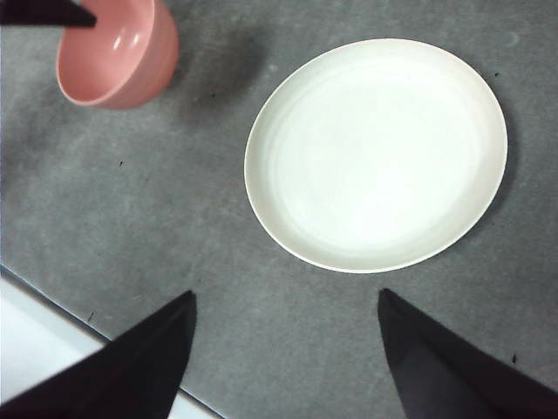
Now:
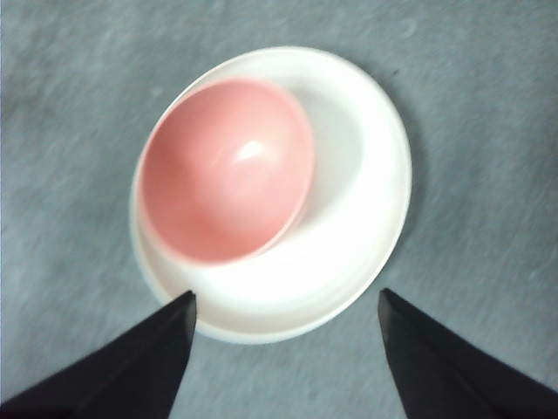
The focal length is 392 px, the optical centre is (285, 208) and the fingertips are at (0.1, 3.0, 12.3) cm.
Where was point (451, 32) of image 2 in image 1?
[552, 47]
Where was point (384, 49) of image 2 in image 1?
[488, 54]
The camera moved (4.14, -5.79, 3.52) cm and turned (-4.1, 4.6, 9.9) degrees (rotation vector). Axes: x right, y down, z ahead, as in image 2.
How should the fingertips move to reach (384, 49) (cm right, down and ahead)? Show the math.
In image 1: (488, 54)
Lens distortion: small
With the camera's turn undone = (488, 54) rotated by (4.1, -4.6, -9.9) degrees = (424, -4)
Parallax in y = -4 - 49 = -53 px
Pixels from centre = -4 - 208 = -212 px
Depth = (focal length * move down - pixels from centre * move ahead) / parallax = (392 * (-5.79) - (-212) * 3.52) / (-53) = (-2269.68 - (-746.24)) / (-53) = -1523.44 / (-53) = 28.7 cm
Right of the camera ≈ 7.1 cm
Down from the camera ≈ -11.6 cm
From the fingertips = (right, down, depth) - fingertips = (7.1, -11.6, 28.7) - (0.1, 3.0, 12.3) = (7.0, -14.6, 16.4) cm
Between the fingers? no
